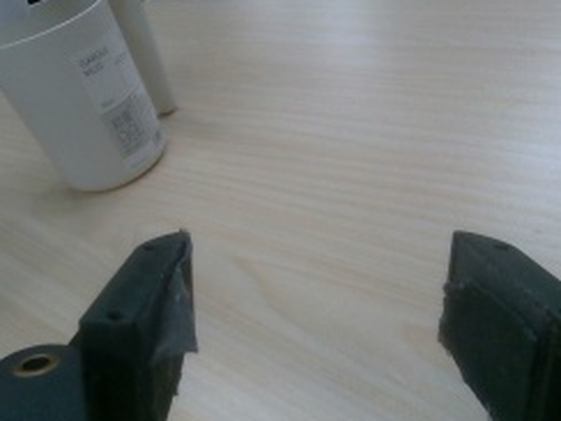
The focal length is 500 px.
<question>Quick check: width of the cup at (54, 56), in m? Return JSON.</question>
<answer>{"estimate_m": 0.067}</answer>
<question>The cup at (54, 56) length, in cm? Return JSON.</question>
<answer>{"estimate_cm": 11.5}</answer>
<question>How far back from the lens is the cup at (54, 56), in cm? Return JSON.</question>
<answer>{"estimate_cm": 24.8}</answer>
